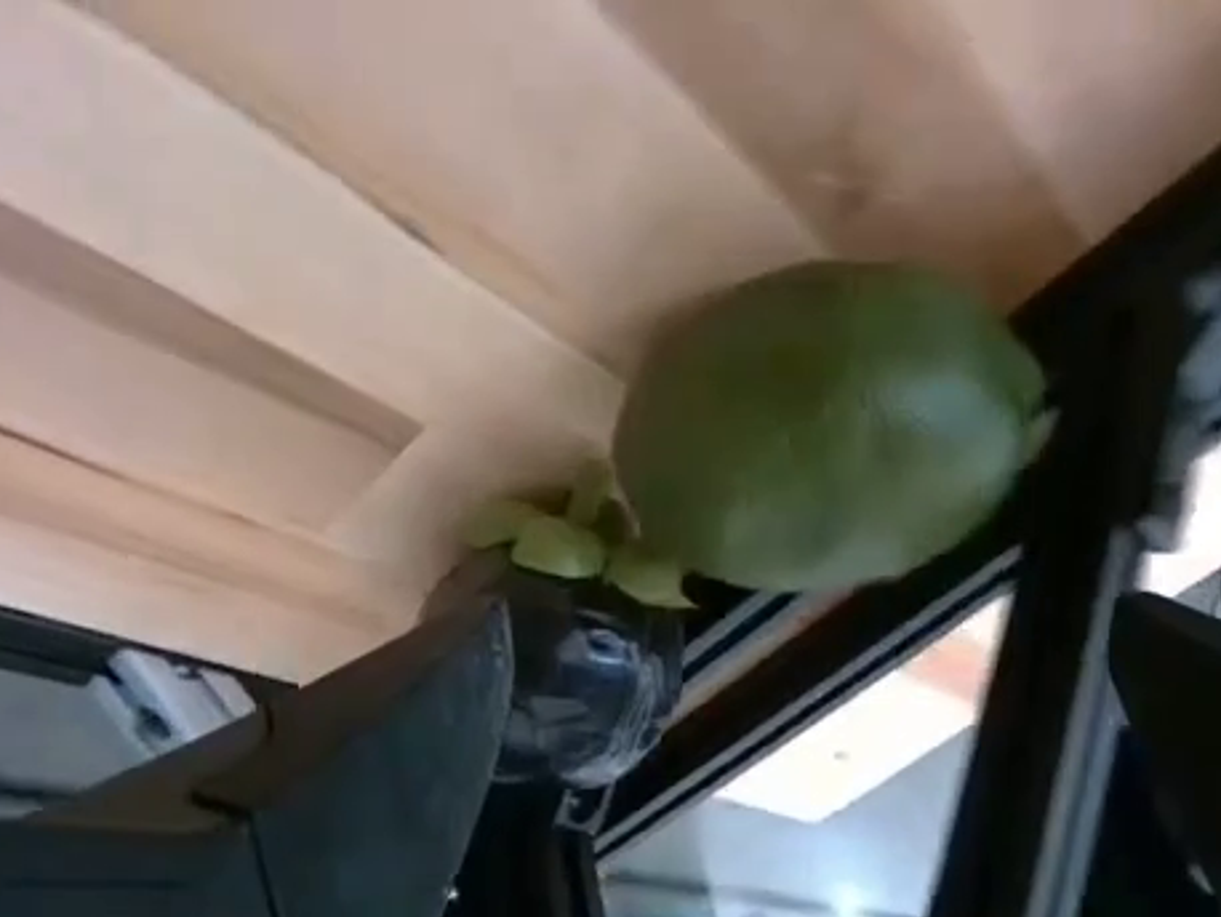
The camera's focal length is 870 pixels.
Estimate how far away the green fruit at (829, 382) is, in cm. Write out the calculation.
True size ≈ 6.6 cm
Opposite edges: (824, 261), (840, 586)
Apparent size = √((840 − 824)² + (586 − 261)²) = 325 px
Depth = focal length × true size ÷ apparent size = 870 × 6.6 ÷ 325 = 17.7 cm
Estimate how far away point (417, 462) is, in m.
0.195
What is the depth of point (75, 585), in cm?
19.4
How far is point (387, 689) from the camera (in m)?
0.077
